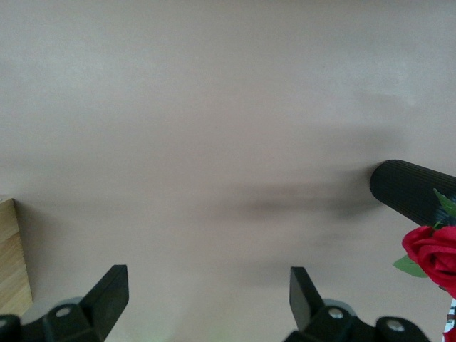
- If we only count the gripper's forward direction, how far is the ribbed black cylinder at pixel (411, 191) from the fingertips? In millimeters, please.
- 283 mm
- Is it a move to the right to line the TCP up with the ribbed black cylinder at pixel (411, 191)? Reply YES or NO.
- YES
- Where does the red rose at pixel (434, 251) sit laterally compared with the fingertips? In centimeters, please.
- 18.9 cm to the right
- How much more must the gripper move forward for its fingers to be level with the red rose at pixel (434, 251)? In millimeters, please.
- 70 mm
